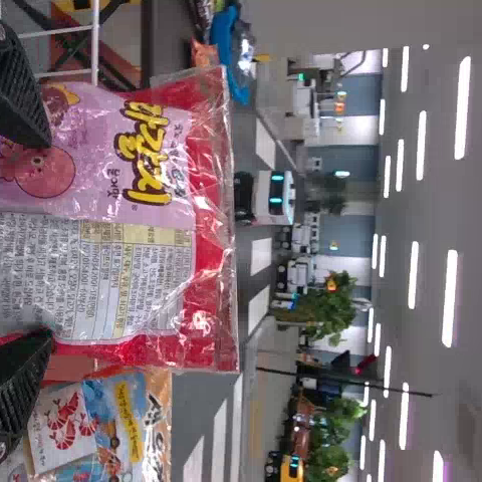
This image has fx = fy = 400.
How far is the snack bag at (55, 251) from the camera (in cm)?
19.2
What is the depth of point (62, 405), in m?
0.198
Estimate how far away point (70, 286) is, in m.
0.169
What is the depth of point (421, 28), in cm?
171.8
